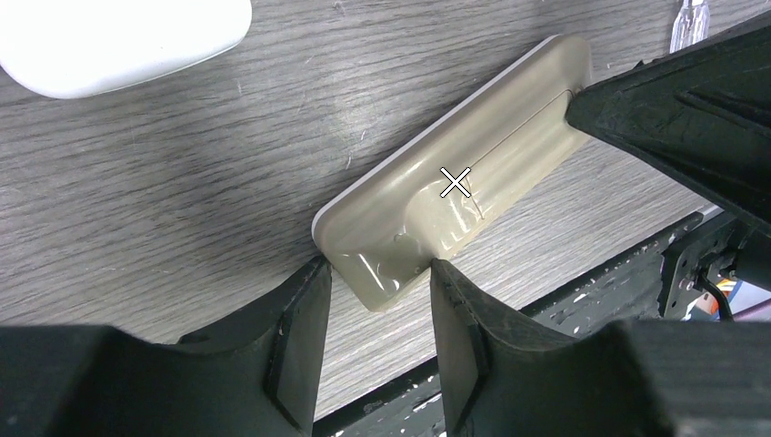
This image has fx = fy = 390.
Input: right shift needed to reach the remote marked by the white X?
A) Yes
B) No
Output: A) Yes
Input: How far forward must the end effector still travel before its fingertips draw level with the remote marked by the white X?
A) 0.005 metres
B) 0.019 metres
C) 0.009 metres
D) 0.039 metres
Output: B) 0.019 metres
